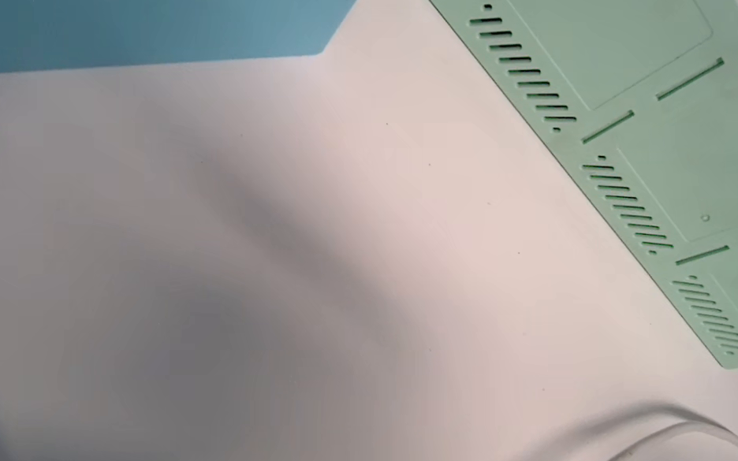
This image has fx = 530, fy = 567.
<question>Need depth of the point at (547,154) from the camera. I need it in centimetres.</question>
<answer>25.1cm</answer>
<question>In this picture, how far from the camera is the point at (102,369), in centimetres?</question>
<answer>12.8cm</answer>
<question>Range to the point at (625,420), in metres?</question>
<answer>0.227m</answer>
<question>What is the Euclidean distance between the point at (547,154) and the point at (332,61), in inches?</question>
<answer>4.5in</answer>
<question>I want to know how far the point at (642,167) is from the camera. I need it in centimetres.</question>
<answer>23.3cm</answer>
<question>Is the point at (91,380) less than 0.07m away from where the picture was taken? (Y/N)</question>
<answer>N</answer>
